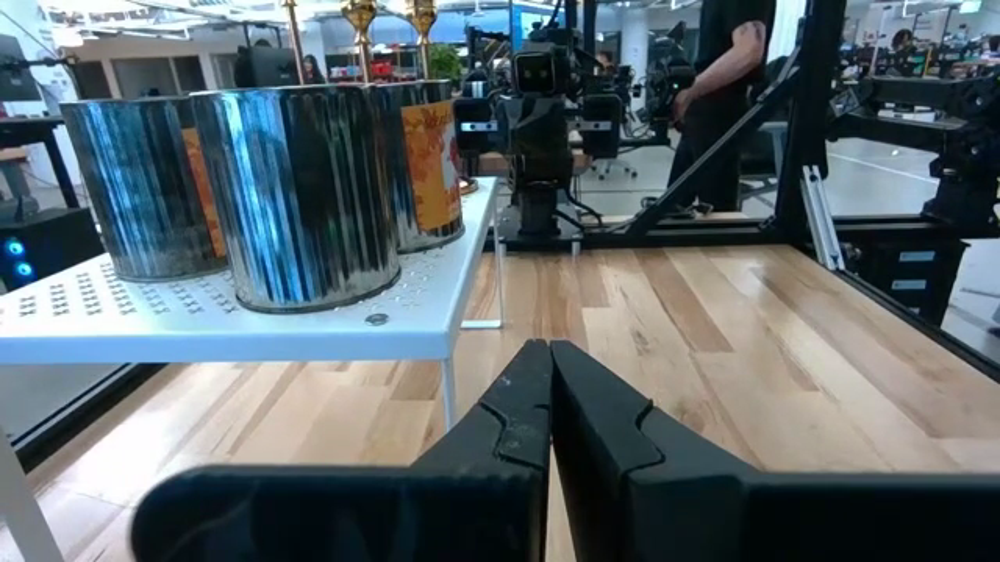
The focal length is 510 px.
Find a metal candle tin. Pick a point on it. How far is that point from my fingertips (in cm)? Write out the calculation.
Where the fingertips would meet: at (550, 374), depth ≈ 11.0 cm
Metal candle tin: at (289, 138), depth ≈ 19.6 cm
Ahead = object depth - fingertip depth = 19.6 - 11.0 = 8.6 cm
Right of the fingertips ≈ -9.3 cm
Down from the fingertips ≈ -7.7 cm
Distance = sqrt(ahead^2 + right^2 + down^2) = sqrt(8.6^2 + (-9.3)^2 + (-7.7)^2) = 14.8 cm
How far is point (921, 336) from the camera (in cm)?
43.9
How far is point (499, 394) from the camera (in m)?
0.079
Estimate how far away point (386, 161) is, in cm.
24.4
